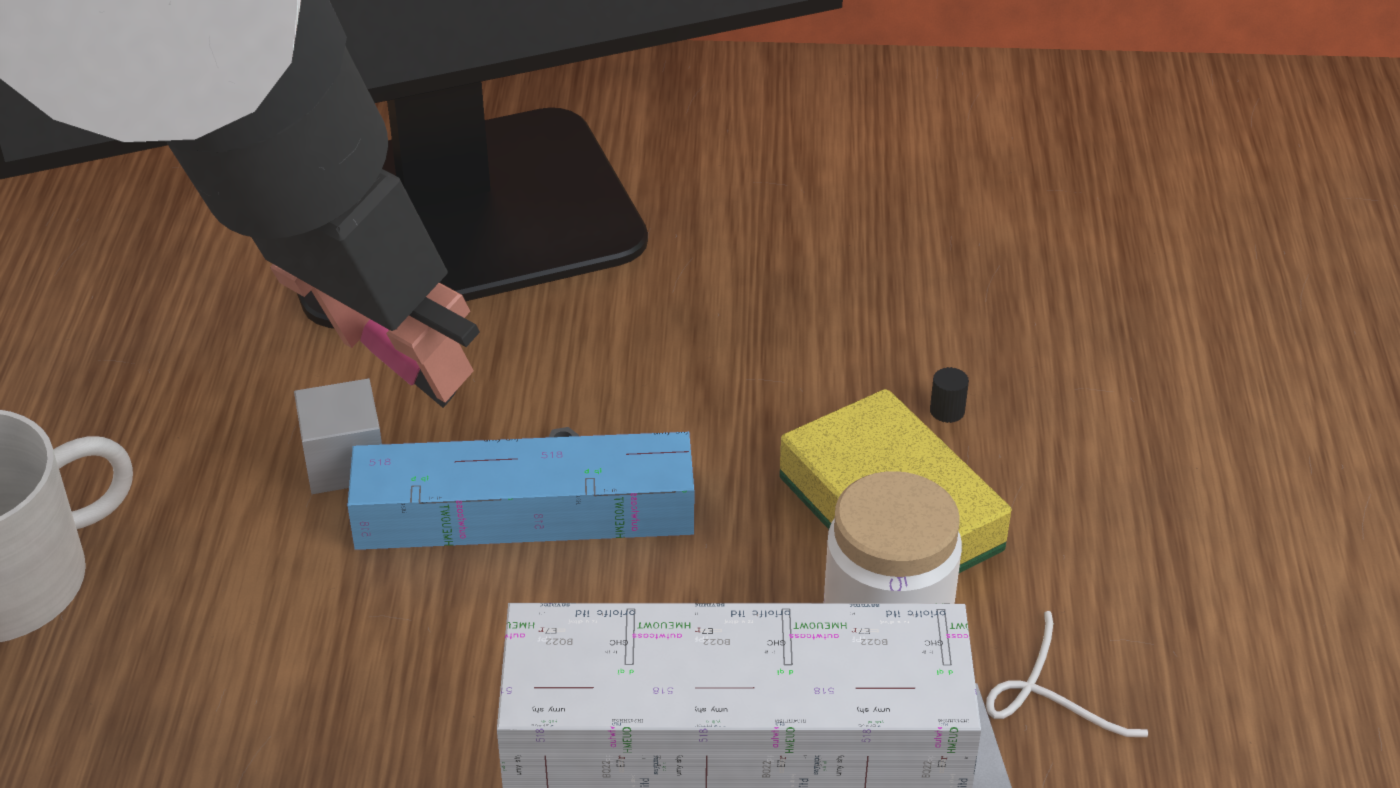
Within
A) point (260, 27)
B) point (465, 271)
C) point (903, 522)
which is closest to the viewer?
point (260, 27)

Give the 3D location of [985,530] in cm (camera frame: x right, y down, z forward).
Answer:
(15.0, 7.2, 107.5)

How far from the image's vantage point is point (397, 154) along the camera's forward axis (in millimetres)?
1285

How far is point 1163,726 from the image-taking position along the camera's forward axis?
1.013 metres

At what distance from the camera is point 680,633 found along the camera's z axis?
2.558 feet

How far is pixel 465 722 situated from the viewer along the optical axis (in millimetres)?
1013

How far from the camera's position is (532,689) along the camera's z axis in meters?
0.759

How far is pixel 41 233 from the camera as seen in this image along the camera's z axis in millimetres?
1298

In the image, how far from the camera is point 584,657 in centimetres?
77.1

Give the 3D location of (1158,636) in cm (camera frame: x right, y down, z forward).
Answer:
(23.6, 12.5, 105.5)

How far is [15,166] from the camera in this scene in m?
1.171

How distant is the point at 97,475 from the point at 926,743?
576 millimetres

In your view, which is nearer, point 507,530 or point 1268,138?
point 507,530

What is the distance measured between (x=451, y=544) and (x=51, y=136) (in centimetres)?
33.4

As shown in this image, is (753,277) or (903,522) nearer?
(903,522)

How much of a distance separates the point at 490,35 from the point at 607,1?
0.245ft

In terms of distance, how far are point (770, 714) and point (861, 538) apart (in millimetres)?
224
